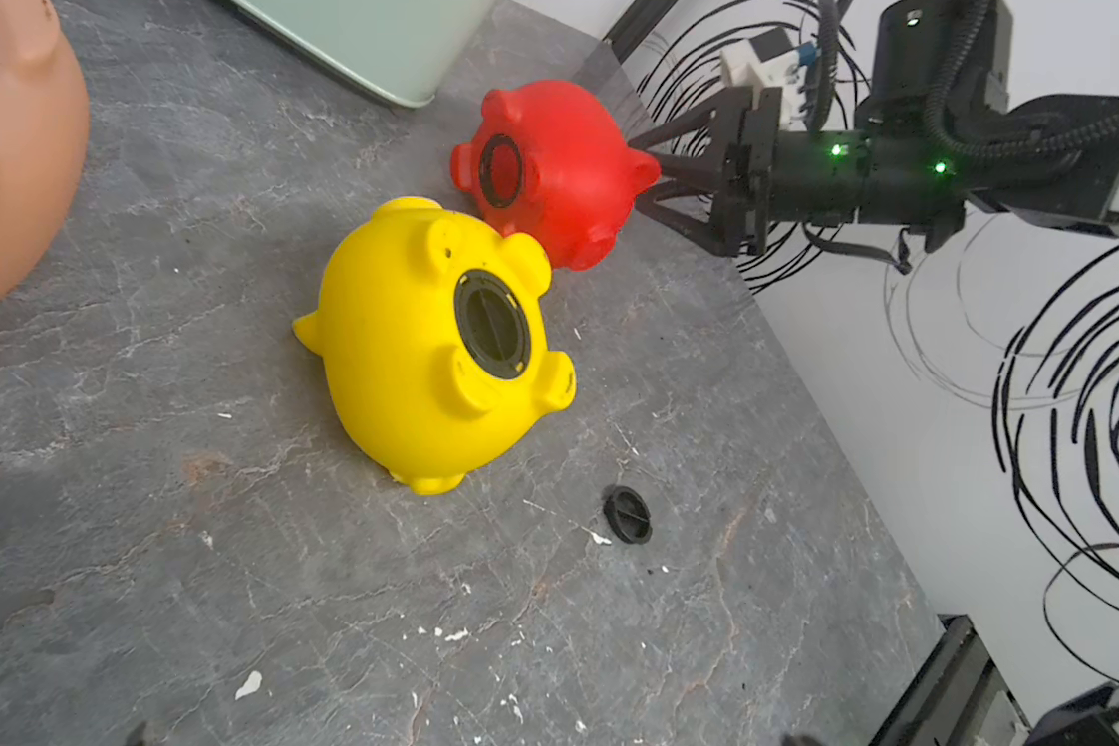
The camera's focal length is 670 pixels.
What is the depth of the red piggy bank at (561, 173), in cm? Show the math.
True size ≈ 11.5 cm
Edges: (482, 121), (628, 217)
Apparent size = √((628 − 482)² + (217 − 121)²) = 175 px
Distance = focal length × true size / apparent size = 670 × 11.5 / 175 = 44.0 cm
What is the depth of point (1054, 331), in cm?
59.7
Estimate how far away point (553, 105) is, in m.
0.438
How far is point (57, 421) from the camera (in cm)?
25.0
